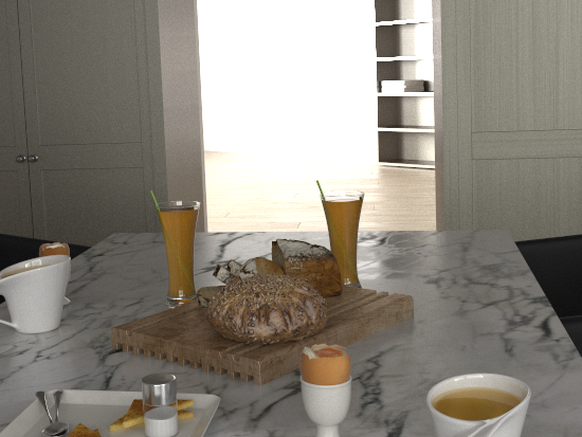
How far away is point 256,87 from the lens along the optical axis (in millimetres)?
9525

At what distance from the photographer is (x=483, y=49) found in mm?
3104

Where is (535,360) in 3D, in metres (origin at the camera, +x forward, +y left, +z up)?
(1.20, -0.30, -0.17)

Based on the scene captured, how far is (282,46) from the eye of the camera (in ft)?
30.2

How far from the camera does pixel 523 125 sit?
3.13 m

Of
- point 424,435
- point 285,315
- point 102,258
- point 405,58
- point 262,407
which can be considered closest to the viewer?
point 424,435

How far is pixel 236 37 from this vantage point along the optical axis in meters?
9.62

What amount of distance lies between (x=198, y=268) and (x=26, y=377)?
0.62 meters

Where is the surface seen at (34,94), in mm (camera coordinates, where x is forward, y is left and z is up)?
(3295, 923, 445)

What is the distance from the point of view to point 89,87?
3.28 meters

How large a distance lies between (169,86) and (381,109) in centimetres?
500

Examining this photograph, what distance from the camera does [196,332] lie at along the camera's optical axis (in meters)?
1.24

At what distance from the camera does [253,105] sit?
31.5 feet

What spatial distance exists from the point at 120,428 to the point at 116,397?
0.27 feet

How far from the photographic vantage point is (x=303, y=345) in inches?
46.9

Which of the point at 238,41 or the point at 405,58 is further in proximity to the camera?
the point at 238,41

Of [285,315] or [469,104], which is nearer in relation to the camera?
[285,315]

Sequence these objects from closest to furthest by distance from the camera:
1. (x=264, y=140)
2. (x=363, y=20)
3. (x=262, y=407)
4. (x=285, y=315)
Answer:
(x=262, y=407)
(x=285, y=315)
(x=363, y=20)
(x=264, y=140)

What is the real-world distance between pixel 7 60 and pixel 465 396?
2.78 m

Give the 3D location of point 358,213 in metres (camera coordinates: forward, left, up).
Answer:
(1.50, -0.10, 0.01)

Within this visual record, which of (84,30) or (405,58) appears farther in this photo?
(405,58)

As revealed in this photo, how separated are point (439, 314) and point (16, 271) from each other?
2.08ft

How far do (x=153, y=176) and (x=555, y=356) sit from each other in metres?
2.26
